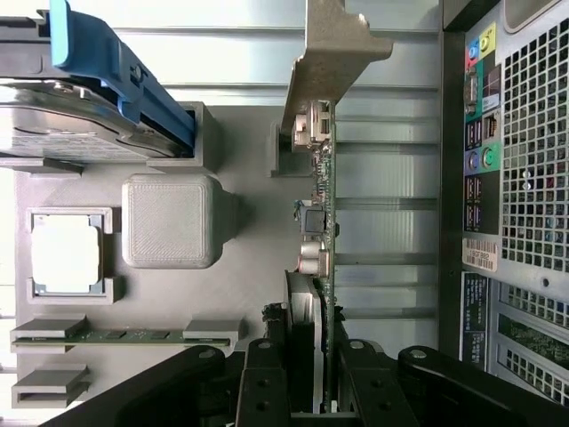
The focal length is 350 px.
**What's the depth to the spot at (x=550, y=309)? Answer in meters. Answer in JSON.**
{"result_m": 0.179}

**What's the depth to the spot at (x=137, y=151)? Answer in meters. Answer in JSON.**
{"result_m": 0.182}

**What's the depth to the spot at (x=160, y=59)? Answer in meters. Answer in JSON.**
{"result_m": 0.247}

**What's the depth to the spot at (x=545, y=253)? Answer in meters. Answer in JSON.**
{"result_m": 0.163}

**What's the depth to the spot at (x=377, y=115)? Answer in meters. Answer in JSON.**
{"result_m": 0.248}

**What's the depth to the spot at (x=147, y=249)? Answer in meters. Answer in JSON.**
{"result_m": 0.104}

